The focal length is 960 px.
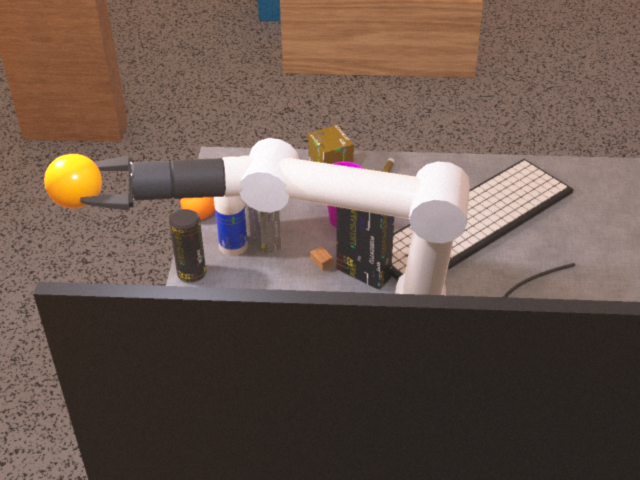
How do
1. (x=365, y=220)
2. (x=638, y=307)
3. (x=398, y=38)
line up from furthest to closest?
(x=398, y=38), (x=365, y=220), (x=638, y=307)

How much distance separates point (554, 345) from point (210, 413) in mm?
428

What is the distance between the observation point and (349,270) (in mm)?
1732

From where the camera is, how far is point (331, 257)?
1747 mm

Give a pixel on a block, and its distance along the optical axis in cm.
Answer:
[322,258], 174.5 cm

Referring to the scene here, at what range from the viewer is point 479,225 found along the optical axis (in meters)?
1.81

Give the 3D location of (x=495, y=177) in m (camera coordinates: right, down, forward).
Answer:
(0.350, -0.124, 1.922)

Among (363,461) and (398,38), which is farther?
(398,38)

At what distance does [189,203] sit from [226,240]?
0.12 metres

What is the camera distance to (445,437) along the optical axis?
120.4cm

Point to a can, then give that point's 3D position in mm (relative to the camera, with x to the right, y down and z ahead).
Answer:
(187,245), at (-229, 10, 1669)

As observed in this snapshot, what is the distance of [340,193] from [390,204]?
81mm

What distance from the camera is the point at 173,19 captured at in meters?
4.05

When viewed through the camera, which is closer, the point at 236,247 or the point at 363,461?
the point at 363,461

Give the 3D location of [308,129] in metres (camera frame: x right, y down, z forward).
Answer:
(-0.041, -0.395, 3.450)

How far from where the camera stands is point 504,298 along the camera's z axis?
41.80 inches

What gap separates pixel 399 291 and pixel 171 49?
8.607 feet

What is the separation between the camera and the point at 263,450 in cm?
124.5

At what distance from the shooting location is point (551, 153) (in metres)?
3.33
